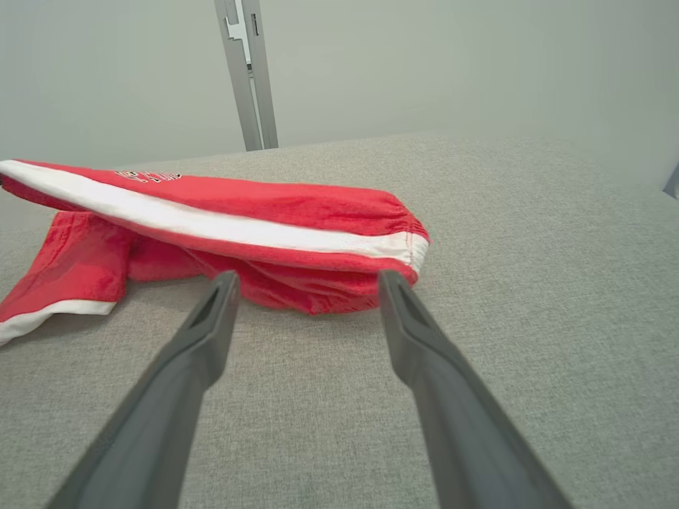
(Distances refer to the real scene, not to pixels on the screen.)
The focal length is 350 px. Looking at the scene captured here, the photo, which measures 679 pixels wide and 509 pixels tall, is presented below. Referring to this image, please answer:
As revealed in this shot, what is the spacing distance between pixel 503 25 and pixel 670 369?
70.0 cm

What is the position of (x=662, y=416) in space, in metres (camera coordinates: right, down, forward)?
(0.169, 0.085, 0.196)

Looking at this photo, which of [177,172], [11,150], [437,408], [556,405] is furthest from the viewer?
[11,150]

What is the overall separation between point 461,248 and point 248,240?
0.171 metres

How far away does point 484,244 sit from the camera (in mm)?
291

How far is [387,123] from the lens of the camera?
2.542 feet

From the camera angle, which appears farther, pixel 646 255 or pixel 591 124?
pixel 591 124

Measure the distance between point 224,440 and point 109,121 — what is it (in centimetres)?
75.3

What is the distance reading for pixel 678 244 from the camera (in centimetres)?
29.9

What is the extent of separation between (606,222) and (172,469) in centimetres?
36.9

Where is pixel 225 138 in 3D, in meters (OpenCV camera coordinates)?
(-0.249, -0.254, 0.737)

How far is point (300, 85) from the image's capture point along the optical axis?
69.9 centimetres

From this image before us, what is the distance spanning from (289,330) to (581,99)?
88.3cm

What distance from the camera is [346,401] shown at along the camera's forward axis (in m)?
0.198

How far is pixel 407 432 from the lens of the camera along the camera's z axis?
0.618 feet

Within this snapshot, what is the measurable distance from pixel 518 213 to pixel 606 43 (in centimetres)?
67.5

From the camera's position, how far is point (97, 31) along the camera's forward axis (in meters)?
0.577

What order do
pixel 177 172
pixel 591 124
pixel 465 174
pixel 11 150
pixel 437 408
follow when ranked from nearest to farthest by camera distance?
pixel 437 408 < pixel 465 174 < pixel 177 172 < pixel 11 150 < pixel 591 124

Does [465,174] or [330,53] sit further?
[330,53]

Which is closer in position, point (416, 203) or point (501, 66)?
point (416, 203)

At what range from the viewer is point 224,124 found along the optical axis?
71.8 centimetres

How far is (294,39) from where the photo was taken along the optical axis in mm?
647

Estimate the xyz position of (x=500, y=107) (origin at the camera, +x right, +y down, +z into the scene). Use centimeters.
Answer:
(34.3, -31.7, 78.8)
